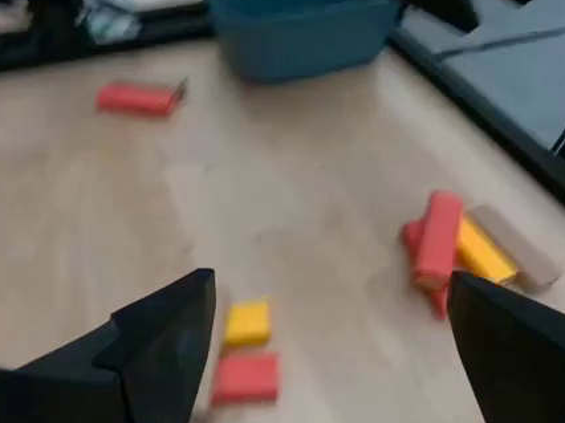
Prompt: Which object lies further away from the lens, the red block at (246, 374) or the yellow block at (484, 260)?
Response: It's the yellow block.

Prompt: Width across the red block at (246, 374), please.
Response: Something like 2.5 cm.

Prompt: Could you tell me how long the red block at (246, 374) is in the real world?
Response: Around 3.6 cm long.

